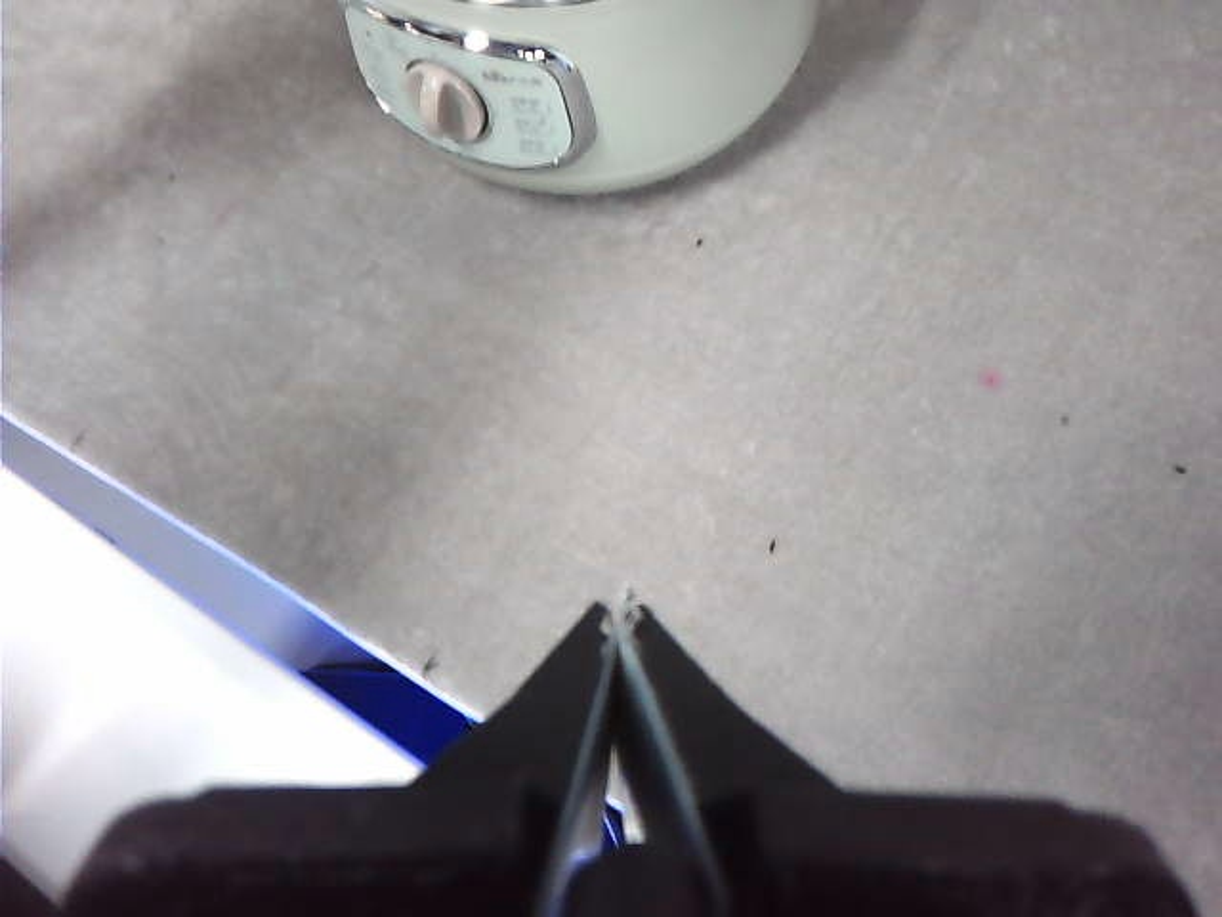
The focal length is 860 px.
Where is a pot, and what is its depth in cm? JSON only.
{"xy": [590, 86], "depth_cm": 36.8}
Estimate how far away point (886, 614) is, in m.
0.38
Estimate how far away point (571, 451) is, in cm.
41.3
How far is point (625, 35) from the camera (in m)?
0.35
